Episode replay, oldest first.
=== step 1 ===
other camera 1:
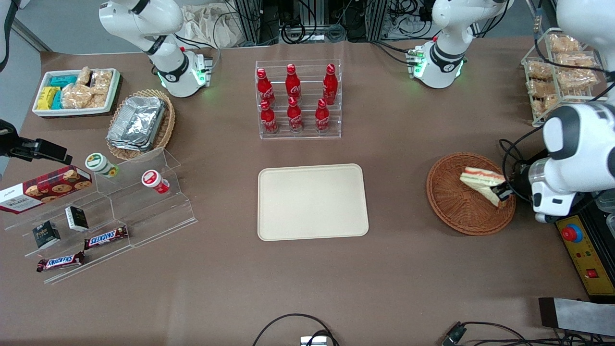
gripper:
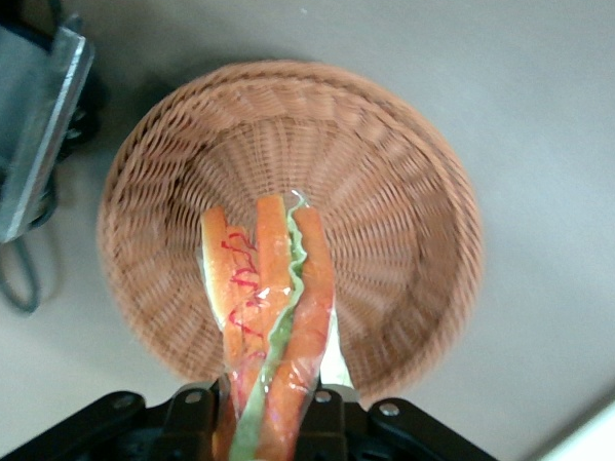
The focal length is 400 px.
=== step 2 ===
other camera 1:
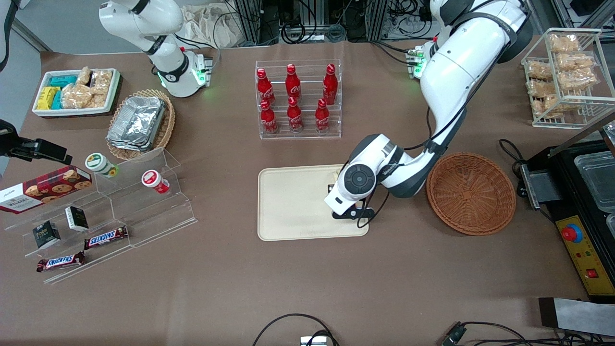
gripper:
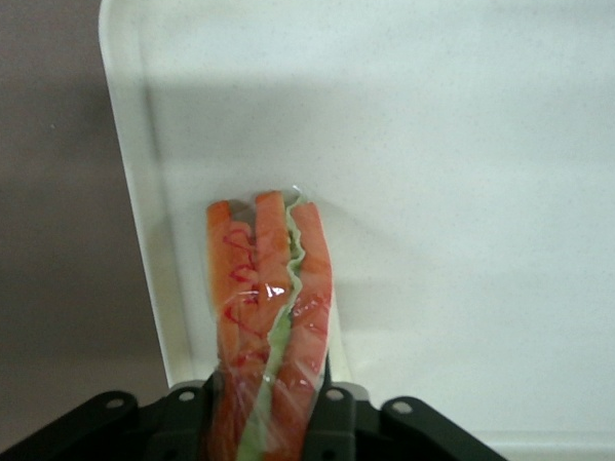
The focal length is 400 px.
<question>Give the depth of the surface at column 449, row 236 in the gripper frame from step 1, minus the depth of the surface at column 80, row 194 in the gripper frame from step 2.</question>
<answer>11 centimeters</answer>
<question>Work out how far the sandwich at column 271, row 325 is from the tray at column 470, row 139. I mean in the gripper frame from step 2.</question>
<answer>12 centimeters</answer>
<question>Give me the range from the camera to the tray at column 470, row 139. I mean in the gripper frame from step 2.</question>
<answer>17 centimeters</answer>
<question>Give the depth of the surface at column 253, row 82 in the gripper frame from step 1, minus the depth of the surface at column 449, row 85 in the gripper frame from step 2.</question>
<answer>9 centimeters</answer>
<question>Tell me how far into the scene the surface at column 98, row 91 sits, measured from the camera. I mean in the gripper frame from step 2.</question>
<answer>17 centimeters</answer>
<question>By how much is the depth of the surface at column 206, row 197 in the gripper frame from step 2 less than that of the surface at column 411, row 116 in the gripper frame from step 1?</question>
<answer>7 centimeters</answer>
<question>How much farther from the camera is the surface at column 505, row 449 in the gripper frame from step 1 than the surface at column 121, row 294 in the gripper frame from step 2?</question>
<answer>21 centimeters</answer>
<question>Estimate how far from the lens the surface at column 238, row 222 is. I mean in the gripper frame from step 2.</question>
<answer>16 centimeters</answer>
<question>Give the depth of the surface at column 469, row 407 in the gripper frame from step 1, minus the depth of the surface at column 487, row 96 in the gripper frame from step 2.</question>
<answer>24 centimeters</answer>
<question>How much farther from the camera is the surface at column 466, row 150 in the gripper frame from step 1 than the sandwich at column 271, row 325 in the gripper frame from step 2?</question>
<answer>19 centimeters</answer>
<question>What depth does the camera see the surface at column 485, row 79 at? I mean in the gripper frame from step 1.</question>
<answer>30 centimeters</answer>
